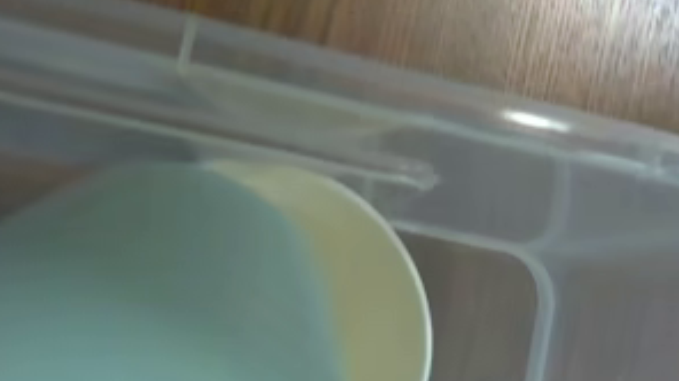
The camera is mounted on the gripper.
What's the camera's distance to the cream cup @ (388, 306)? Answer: about 0.159 metres
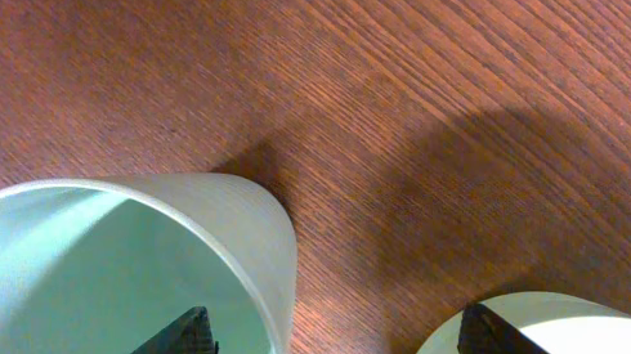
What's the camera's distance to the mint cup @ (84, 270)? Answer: about 0.134 metres
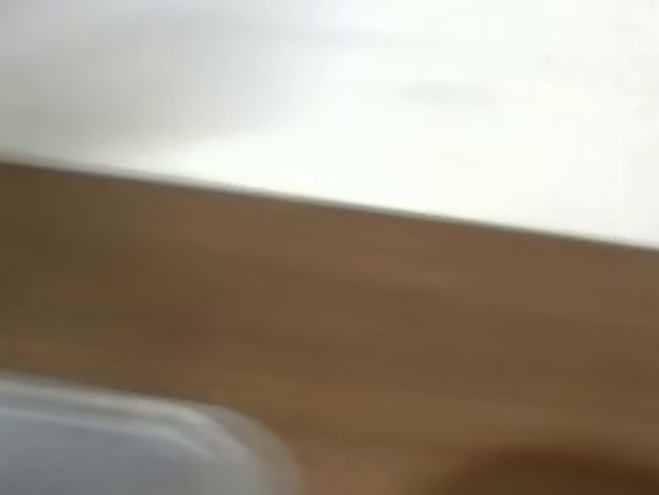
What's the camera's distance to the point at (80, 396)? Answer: about 0.370 metres
